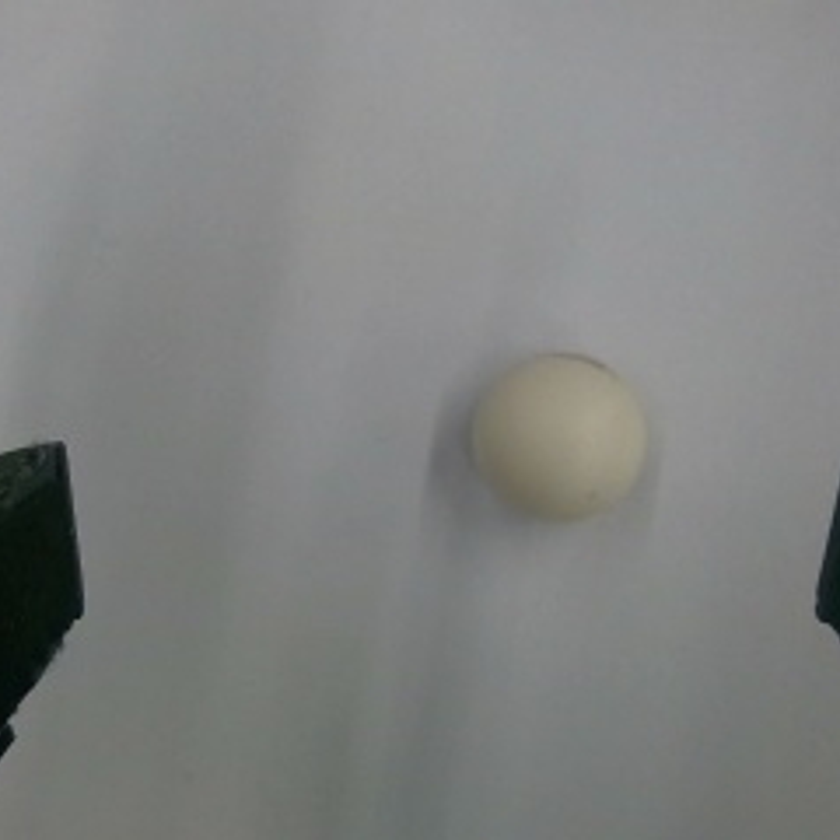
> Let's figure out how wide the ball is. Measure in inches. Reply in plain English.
For the ball, the width is 1.5 inches.
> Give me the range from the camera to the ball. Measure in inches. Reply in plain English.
The ball lies at roughly 6.3 inches from the camera.
